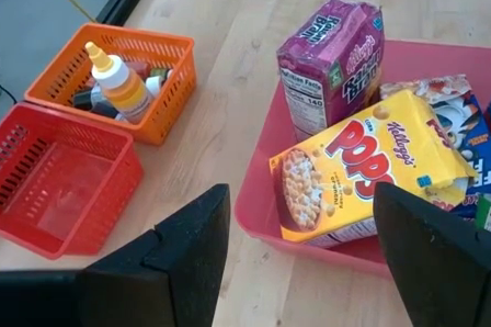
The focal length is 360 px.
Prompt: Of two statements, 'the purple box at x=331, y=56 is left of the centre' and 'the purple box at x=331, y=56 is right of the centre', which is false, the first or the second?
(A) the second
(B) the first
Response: B

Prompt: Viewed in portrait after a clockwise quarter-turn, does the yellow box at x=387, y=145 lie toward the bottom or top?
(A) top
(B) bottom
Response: B

